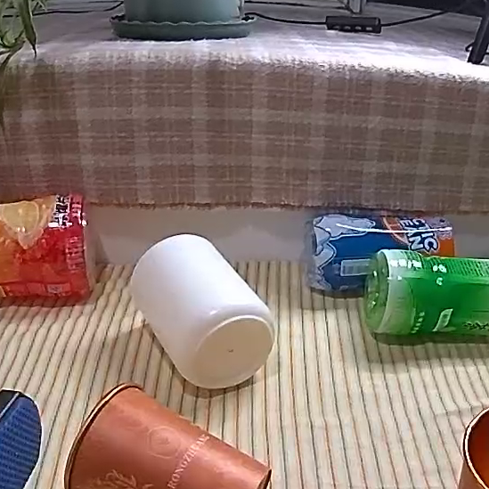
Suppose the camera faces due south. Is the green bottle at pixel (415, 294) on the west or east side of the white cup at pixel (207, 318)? West.
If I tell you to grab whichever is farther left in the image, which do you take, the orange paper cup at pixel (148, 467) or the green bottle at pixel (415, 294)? The orange paper cup.
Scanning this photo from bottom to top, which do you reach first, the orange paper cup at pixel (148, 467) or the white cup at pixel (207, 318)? The orange paper cup.
